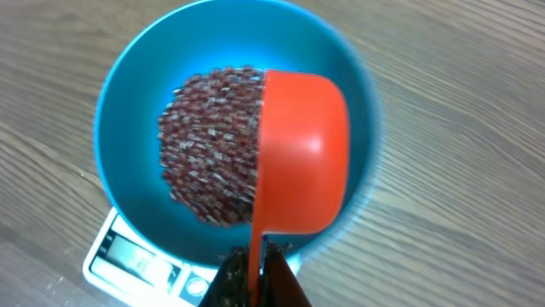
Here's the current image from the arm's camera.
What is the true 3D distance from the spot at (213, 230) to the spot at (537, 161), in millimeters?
297 mm

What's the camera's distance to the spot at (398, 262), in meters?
0.28 m

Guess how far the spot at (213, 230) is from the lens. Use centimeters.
22 cm

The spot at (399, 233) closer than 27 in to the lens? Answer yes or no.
yes

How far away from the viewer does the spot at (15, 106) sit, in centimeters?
28 cm

